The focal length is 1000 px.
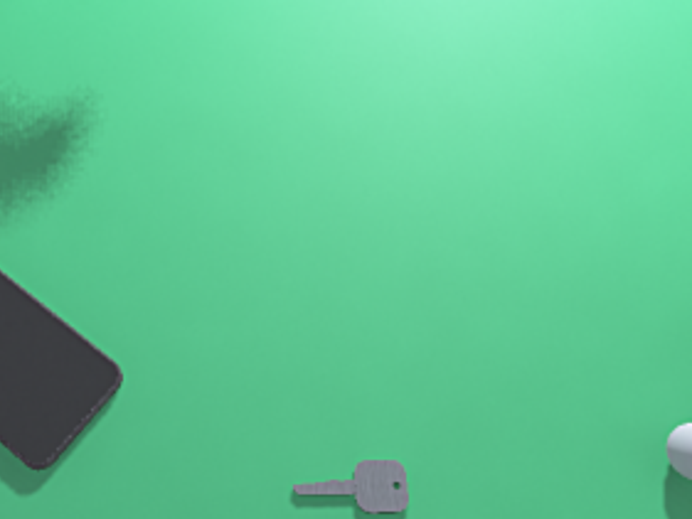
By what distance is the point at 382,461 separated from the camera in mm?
569

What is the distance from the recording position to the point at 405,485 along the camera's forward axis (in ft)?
1.851

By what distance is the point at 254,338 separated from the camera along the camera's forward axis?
23.51 inches

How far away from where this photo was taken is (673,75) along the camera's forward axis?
703 mm

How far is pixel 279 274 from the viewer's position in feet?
2.023

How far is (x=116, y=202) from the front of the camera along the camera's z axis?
24.77 inches
